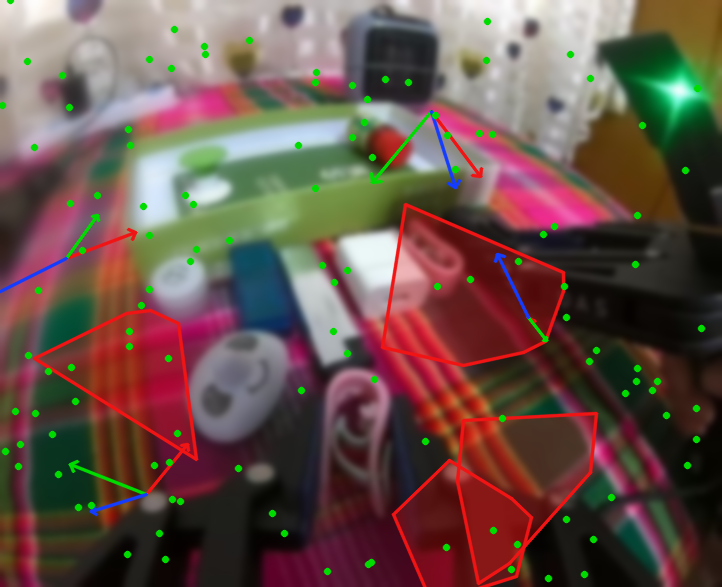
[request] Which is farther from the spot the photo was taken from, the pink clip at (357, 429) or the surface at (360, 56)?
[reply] It's the surface at (360, 56).
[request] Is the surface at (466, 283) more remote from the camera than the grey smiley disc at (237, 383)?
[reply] Yes
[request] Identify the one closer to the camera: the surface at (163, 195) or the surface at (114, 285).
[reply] The nearer one is the surface at (114, 285).
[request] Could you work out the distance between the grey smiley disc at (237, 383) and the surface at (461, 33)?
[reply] Close to 787 mm.
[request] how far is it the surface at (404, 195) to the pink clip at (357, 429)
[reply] It's about 139 mm.
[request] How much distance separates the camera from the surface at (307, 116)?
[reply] The camera is 277 mm from the surface at (307, 116).
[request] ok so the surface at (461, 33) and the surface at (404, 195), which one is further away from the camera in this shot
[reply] I'd go with the surface at (461, 33).
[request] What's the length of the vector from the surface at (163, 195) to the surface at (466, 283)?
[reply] roughly 212 mm
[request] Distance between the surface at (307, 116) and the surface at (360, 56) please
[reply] 130 mm
